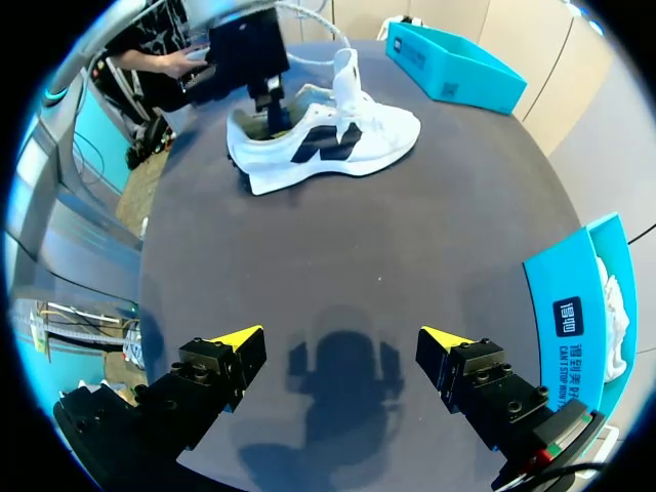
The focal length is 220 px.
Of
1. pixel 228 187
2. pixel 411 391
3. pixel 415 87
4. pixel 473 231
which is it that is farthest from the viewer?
pixel 415 87

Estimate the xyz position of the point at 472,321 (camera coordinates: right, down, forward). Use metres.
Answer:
(0.169, 0.090, 0.234)

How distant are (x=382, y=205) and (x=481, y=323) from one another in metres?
0.212

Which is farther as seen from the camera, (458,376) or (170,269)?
(170,269)

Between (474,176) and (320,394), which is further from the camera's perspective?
(474,176)

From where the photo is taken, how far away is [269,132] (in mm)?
247

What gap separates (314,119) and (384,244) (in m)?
0.179

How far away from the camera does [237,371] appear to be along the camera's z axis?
73mm

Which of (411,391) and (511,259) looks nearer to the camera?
(411,391)

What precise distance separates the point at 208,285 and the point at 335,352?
0.190 m

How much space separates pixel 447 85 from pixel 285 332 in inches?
22.84

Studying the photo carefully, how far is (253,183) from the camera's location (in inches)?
11.14

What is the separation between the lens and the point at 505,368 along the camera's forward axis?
0.061 meters

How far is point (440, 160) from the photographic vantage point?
319mm

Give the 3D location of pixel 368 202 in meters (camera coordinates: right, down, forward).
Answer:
(0.036, -0.068, 0.290)

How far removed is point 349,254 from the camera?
10.46 inches

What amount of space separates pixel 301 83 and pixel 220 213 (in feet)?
1.288

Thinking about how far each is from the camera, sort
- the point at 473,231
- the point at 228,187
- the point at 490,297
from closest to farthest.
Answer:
the point at 490,297, the point at 473,231, the point at 228,187

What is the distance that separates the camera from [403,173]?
307 millimetres

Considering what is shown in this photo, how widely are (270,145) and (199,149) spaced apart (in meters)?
0.258

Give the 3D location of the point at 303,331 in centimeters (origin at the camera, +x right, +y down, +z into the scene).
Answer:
(-4.5, 9.2, 23.5)

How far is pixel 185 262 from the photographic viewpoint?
263 millimetres

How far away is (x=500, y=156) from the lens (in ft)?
1.092
